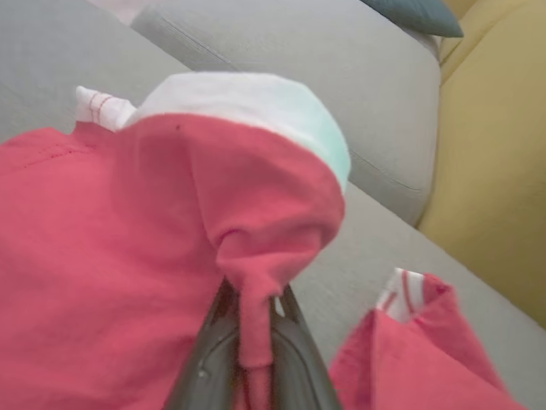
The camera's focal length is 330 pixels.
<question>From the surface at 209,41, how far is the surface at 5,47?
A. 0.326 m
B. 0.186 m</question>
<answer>A</answer>
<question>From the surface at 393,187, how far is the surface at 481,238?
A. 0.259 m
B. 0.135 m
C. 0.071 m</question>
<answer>B</answer>
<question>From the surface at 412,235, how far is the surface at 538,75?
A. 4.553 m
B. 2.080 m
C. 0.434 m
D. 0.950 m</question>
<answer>C</answer>
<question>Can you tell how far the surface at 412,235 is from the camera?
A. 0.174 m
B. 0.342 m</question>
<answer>B</answer>
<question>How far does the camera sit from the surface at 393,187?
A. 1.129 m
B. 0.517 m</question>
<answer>B</answer>
